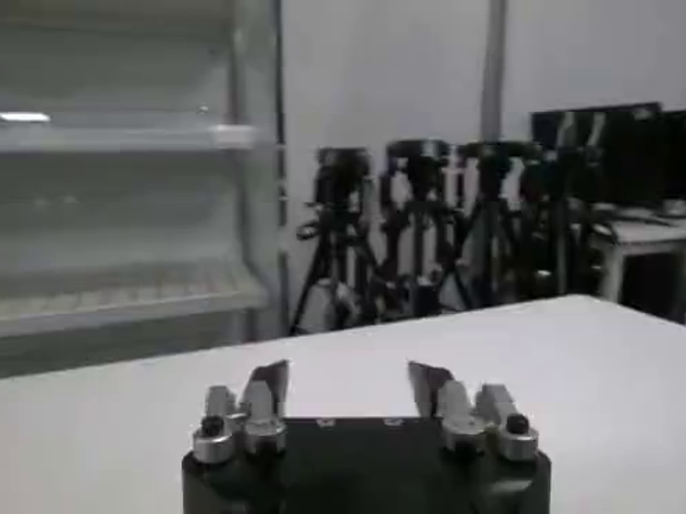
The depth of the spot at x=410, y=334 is 25.8 in.
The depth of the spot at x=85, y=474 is 14.3 in.
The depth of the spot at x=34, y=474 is 14.2 in.
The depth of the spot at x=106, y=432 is 16.4 in.
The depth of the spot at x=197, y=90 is 51.2 in.
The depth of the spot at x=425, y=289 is 56.6 in.
